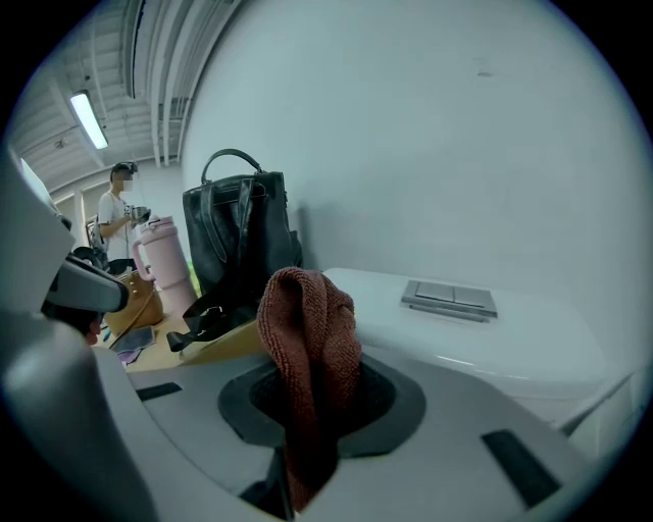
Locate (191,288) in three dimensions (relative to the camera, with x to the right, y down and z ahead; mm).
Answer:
(-346, 67, 317)

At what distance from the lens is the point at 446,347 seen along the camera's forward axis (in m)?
0.086

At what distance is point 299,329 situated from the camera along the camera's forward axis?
7.9cm

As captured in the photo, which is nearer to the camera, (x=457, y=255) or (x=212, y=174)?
(x=457, y=255)

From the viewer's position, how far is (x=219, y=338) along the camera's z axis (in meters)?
0.221

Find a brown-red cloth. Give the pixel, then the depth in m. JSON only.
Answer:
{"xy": [305, 332], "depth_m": 0.077}

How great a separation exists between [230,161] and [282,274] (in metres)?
0.910

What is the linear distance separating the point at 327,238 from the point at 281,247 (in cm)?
12.2

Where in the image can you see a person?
(117,209)

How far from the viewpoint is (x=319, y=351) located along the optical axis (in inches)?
2.92

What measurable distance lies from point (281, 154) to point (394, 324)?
0.526 meters

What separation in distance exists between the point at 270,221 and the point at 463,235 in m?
0.373

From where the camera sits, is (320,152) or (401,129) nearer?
(401,129)

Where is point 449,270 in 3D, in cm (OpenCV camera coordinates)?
(21.8, 1.5, 22.9)

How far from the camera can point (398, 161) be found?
0.762 feet

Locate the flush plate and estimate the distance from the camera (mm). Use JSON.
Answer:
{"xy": [449, 298], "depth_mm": 117}

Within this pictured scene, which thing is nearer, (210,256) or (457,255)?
(457,255)

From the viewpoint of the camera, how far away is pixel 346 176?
1.012ft

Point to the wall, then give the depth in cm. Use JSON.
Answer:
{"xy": [429, 133], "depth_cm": 18.1}

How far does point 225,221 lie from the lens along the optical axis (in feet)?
0.937

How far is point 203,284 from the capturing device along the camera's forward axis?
0.299 meters
